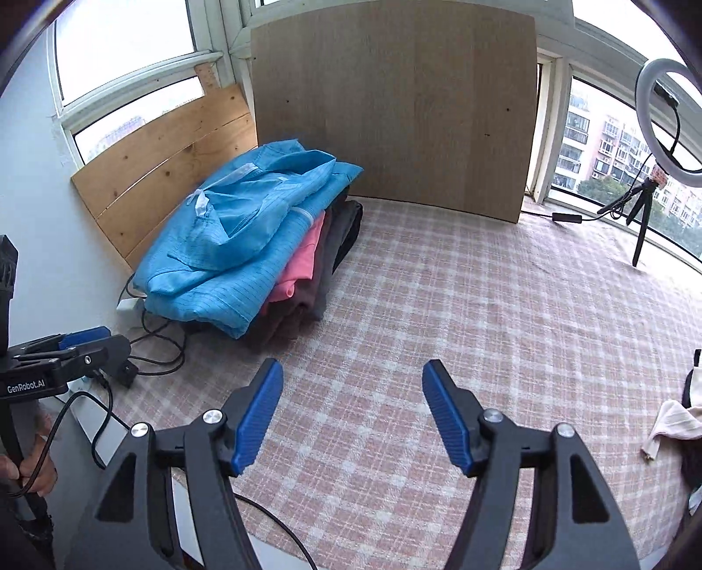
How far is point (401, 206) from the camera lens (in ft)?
1.51

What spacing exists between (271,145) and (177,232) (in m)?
0.23

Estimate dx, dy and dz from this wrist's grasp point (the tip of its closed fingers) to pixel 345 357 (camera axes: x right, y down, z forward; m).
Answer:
(-0.007, 0.031, 0.152)

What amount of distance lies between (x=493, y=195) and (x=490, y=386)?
316mm

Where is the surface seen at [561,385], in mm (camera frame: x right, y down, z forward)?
(239, 105, 227)

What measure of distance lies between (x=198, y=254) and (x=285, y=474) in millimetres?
239

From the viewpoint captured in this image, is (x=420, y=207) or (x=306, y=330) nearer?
(x=306, y=330)

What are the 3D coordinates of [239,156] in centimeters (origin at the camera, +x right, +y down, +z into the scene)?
(-20.5, -25.0, 42.1)

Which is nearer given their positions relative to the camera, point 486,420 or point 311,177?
point 486,420

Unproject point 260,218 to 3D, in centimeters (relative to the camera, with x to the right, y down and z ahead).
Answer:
(-8.9, -7.3, 24.8)

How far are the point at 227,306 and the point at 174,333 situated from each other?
195 millimetres

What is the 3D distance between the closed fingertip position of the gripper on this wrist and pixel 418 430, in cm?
14.7

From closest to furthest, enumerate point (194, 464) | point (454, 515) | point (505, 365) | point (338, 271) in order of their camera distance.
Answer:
point (194, 464) < point (454, 515) < point (505, 365) < point (338, 271)

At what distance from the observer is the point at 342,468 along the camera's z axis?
205mm

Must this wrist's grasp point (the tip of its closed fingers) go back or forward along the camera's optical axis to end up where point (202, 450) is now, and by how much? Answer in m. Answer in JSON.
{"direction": "back", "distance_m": 0.072}

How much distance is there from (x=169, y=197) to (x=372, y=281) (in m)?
0.43

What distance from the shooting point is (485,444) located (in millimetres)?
64

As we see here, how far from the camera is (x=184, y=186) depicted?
0.45 metres

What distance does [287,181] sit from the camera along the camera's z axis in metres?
0.32

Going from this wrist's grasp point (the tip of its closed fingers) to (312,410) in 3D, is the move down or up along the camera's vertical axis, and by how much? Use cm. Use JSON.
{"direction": "down", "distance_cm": 7.8}

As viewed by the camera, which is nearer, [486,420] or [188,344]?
[486,420]

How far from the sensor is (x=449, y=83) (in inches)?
11.74

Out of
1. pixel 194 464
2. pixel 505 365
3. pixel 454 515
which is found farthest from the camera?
pixel 505 365

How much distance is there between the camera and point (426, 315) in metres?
0.31

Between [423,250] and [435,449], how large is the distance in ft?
0.88

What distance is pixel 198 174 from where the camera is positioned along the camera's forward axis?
0.47 metres

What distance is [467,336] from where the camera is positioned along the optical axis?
0.947ft
